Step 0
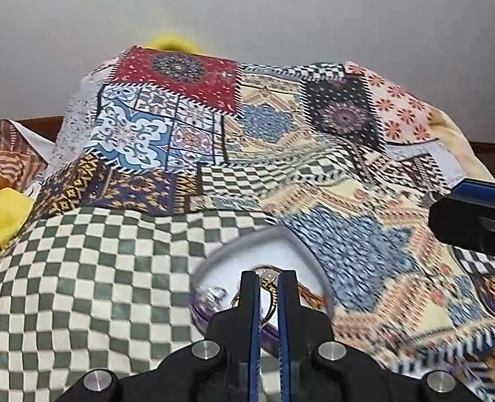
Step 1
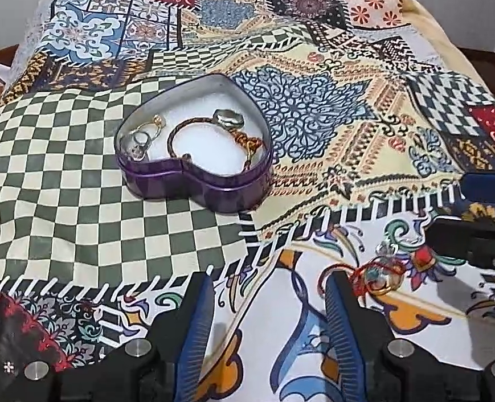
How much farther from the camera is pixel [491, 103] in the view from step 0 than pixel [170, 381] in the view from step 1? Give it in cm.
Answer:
154.9 cm.
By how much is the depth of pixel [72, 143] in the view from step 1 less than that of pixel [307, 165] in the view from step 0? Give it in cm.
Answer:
17.9 cm.
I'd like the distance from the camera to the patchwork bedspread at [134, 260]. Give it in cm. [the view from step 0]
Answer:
About 27.0 cm.
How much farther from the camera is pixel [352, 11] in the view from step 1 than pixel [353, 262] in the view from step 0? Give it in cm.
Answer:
27.9 cm.
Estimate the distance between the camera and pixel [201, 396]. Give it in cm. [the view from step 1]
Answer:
About 13.0 cm.
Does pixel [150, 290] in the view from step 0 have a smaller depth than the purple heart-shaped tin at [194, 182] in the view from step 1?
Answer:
Nope.
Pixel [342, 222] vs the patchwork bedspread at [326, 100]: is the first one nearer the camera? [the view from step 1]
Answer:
Yep.
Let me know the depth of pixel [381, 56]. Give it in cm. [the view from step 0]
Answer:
About 140.9 cm.
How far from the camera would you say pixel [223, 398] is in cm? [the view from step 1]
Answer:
About 12.5 cm.
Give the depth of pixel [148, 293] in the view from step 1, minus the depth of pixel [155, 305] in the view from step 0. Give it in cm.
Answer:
-7.1 cm.
